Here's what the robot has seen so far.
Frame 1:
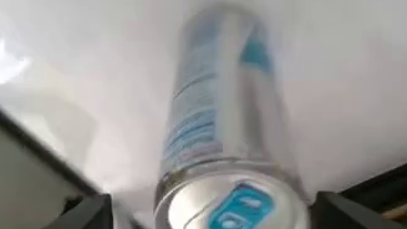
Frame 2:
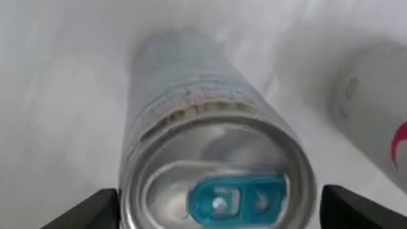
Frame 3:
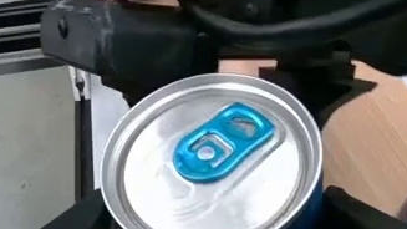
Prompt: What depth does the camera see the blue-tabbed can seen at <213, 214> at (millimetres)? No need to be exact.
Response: The camera sees the blue-tabbed can seen at <213, 214> at a depth of 82 millimetres.

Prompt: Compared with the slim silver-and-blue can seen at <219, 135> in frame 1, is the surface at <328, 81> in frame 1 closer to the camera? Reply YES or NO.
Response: NO

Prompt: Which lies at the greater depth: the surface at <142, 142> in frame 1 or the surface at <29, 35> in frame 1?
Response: Looking at the surface at <142, 142> in frame 1 and the surface at <29, 35> in frame 1, the one further back is the surface at <142, 142> in frame 1.

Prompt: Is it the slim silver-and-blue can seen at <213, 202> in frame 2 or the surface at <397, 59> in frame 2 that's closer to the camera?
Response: When the slim silver-and-blue can seen at <213, 202> in frame 2 and the surface at <397, 59> in frame 2 are compared by distance to the camera, the closer is the slim silver-and-blue can seen at <213, 202> in frame 2.

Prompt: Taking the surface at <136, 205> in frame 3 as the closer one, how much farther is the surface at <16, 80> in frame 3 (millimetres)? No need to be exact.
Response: From the viewpoint, the surface at <16, 80> in frame 3 is farther than the surface at <136, 205> in frame 3 by approximately 1517 millimetres.

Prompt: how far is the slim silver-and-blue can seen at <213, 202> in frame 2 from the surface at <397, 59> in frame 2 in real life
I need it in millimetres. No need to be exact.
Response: The vector from the surface at <397, 59> in frame 2 to the slim silver-and-blue can seen at <213, 202> in frame 2 has a length of 159 millimetres.

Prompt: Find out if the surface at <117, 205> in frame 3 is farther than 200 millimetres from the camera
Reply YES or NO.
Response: NO

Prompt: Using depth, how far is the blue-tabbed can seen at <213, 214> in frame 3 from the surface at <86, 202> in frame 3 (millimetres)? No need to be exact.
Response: The real-world distance between the blue-tabbed can seen at <213, 214> in frame 3 and the surface at <86, 202> in frame 3 is approximately 31 millimetres.

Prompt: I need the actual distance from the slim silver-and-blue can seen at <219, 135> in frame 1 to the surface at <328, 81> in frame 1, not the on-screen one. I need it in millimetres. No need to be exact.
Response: A string stretched from the slim silver-and-blue can seen at <219, 135> in frame 1 to the surface at <328, 81> in frame 1 would measure 138 millimetres.

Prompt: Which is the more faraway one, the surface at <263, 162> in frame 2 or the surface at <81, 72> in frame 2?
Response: Between the surface at <263, 162> in frame 2 and the surface at <81, 72> in frame 2, the object deeper in the scene is the surface at <81, 72> in frame 2.

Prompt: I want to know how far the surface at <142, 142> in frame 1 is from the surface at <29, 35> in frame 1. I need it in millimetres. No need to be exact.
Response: Between the surface at <142, 142> in frame 1 and the surface at <29, 35> in frame 1, the distance is 102 millimetres.

